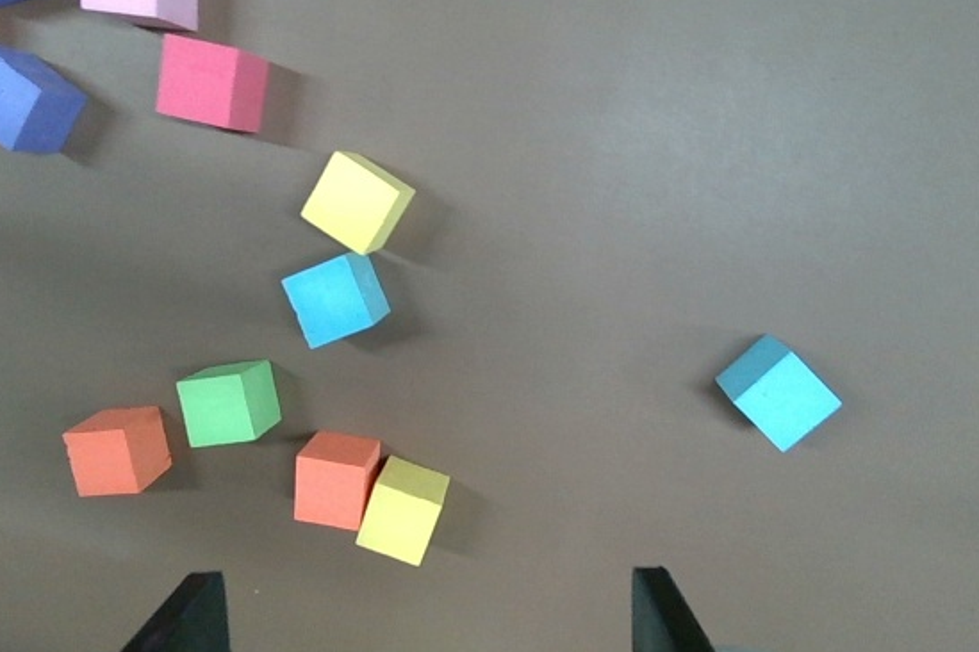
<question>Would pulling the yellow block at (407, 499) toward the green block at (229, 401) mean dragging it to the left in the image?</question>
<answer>yes</answer>
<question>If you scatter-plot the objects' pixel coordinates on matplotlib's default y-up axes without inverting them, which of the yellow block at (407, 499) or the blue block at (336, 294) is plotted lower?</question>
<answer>the blue block</answer>
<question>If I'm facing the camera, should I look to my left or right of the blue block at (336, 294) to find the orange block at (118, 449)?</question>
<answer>right</answer>
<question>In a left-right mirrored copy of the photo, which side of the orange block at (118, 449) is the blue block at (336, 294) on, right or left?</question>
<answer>left</answer>
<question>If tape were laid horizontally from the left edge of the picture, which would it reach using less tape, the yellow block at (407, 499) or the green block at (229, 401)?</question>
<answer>the green block</answer>
